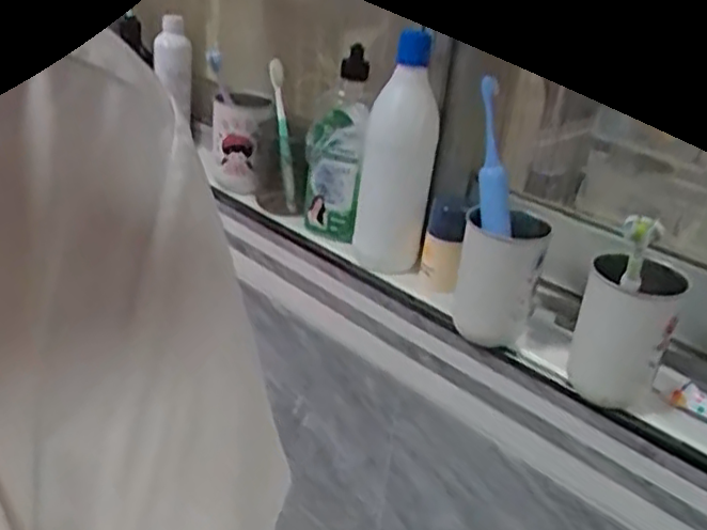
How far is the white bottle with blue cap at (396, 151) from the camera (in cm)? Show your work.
Opposite edges: (420, 29), (379, 272)
Real size ≈ 27.0 cm
Size in the image = √((420 − 379)² + (272 − 29)²) = 246 px
Focal length ≈ 730 px
Distance from the camera = focal length × real size ÷ size in the image = 730 × 27.0 ÷ 246 = 80.1 cm
